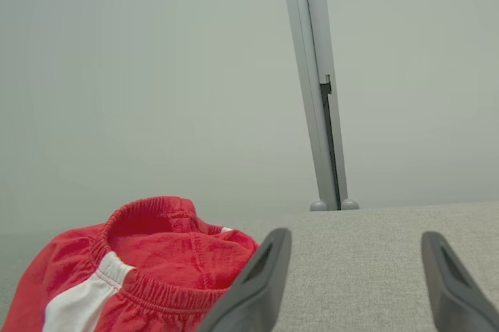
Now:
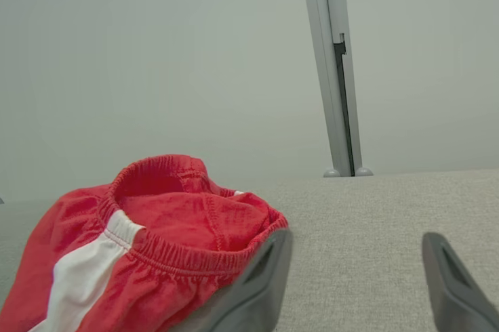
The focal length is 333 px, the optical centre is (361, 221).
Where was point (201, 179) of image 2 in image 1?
[190, 219]
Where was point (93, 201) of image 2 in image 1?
[85, 242]
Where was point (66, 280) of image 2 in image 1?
[57, 320]
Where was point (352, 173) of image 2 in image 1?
[338, 205]
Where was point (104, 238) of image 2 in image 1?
[95, 278]
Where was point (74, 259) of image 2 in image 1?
[66, 299]
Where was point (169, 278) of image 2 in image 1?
[156, 317]
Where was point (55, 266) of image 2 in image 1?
[47, 306]
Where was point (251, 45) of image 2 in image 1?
[242, 84]
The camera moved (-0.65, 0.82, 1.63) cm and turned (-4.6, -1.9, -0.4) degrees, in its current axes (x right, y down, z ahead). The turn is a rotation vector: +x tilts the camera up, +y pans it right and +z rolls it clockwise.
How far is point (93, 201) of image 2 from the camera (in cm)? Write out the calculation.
Same point in image 1: (85, 242)
Lens distortion: too large to triangulate
Depth by eye ≈ 21.3 cm
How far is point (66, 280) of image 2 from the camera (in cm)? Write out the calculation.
Same point in image 1: (57, 320)
Lens distortion: too large to triangulate
Depth by eye ≈ 17.6 cm
